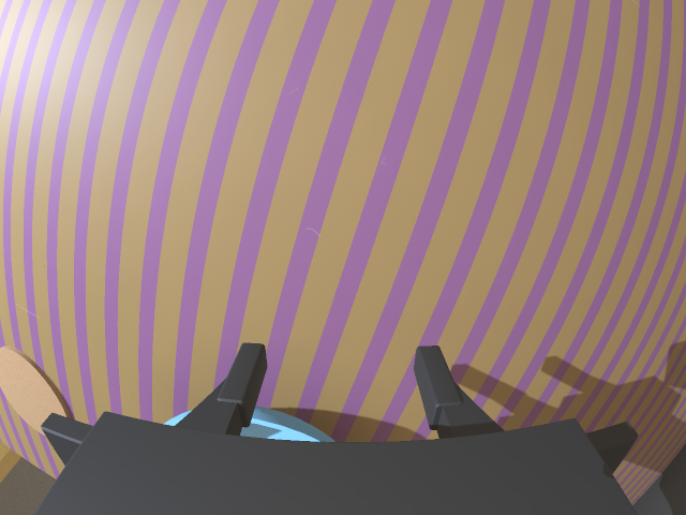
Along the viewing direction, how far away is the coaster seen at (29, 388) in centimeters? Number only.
17.8

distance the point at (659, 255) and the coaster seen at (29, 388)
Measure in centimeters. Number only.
46.2

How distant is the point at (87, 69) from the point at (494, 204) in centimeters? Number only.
21.4

